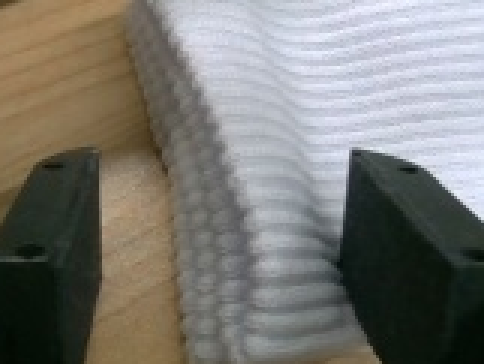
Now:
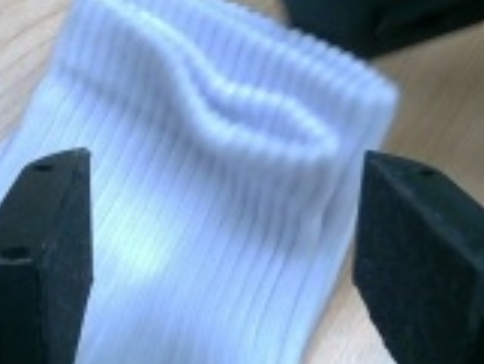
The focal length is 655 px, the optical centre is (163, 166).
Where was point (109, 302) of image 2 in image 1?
out of view
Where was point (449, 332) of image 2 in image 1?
on the gripper
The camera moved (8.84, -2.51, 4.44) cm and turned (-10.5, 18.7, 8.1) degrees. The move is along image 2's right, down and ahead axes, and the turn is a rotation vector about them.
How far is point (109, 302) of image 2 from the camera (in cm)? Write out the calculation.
In image 1: out of view, so can't triangulate
Depth ≈ 23.1 cm
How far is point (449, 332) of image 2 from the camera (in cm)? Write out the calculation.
In image 1: it moves with the camera, so can't triangulate
Depth ≈ 8.7 cm
